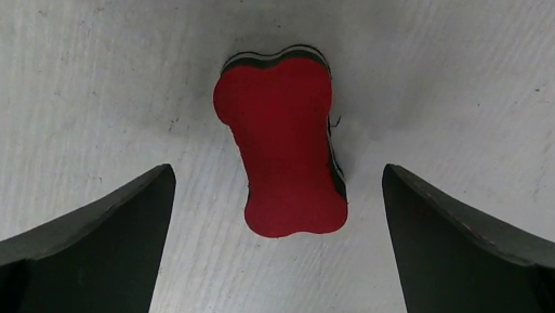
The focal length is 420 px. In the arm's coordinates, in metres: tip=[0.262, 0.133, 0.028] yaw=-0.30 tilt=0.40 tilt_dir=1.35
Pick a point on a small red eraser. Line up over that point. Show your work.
Small red eraser: pixel (281, 142)
Where the gripper would land: (276, 175)
Error right in the picture ≈ 0.002 m
Error up in the picture ≈ 0.016 m
Picture right, in the arm's axes = (cos(yaw), sin(yaw)) = (cos(-0.30), sin(-0.30)) = (0.955, -0.296)
Picture up, in the arm's axes = (-sin(yaw), cos(yaw)) = (0.296, 0.955)
Move = error right × picture right + error up × picture up = 0.002 × (0.955, -0.296) + 0.016 × (0.296, 0.955) = (0.007, 0.015) m
New position = tip + move = (0.262, 0.133) + (0.007, 0.015) = (0.269, 0.148) m
Length of the move = √(0.007² + 0.015²) = 0.017 m
Lined up before moving (within 0.02 m)? 0.017 < 0.02, so yes
